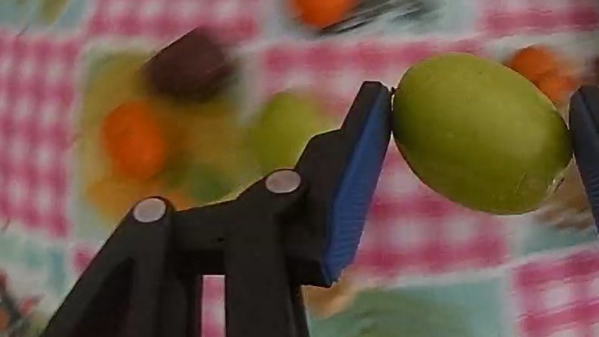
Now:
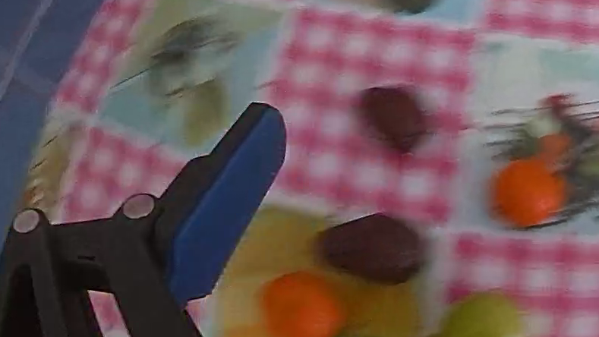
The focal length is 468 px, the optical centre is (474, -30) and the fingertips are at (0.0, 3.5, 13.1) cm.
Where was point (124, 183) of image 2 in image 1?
[2, 75]
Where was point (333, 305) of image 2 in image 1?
[155, 127]
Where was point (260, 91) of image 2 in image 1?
out of view
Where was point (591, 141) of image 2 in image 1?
out of view
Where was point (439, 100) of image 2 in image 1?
out of view
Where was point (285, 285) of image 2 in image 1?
[116, 116]
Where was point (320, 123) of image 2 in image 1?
out of view
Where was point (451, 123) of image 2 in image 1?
out of view
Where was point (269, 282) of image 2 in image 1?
[106, 119]
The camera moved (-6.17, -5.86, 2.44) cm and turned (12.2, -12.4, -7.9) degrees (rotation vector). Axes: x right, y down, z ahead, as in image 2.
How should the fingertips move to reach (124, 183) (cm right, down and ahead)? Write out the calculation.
In image 1: (2, 75)
Lens distortion: too large to triangulate
Depth ≈ 20.5 cm
Right of the camera ≈ -21.6 cm
Down from the camera ≈ 13.1 cm
Offset = (right, down, depth) - fingertips = (-21.6, 13.1, 20.5) - (0.0, 3.5, 13.1) = (-21.6, 9.6, 7.4) cm
Between the fingers? no
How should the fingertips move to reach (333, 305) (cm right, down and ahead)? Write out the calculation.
In image 1: (155, 127)
Lens distortion: too large to triangulate
Depth ≈ 17.1 cm
Right of the camera ≈ -6.6 cm
Down from the camera ≈ 15.8 cm
Offset = (right, down, depth) - fingertips = (-6.6, 15.8, 17.1) - (0.0, 3.5, 13.1) = (-6.6, 12.3, 4.0) cm
Between the fingers? no
